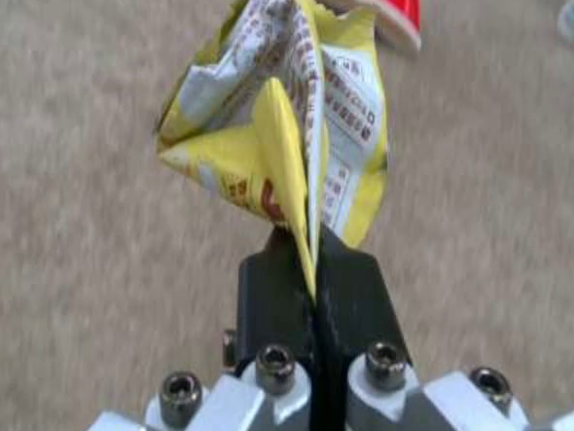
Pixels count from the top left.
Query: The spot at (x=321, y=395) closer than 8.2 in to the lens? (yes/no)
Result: Yes
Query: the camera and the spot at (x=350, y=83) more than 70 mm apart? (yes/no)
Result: Yes
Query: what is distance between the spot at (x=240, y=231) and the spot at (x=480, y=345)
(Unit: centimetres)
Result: ~13.4 cm
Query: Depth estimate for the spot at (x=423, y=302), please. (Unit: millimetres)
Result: Depth: 258 mm.
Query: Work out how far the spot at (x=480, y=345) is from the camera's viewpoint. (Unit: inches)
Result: It's 9.9 in away.
